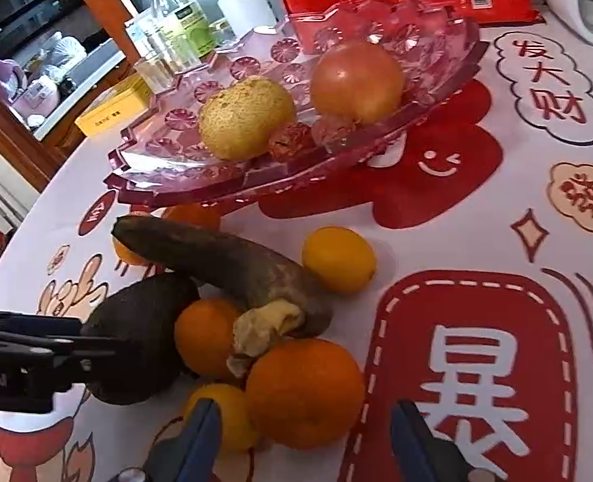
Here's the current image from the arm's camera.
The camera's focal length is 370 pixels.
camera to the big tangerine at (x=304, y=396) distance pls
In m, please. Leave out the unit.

0.115

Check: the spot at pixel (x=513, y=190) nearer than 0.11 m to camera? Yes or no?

no

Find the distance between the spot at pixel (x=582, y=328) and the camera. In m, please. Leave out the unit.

0.123

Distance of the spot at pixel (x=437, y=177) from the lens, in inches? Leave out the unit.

8.2

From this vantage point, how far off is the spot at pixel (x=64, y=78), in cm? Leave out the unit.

124.9

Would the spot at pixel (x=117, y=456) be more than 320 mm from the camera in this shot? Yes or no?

no

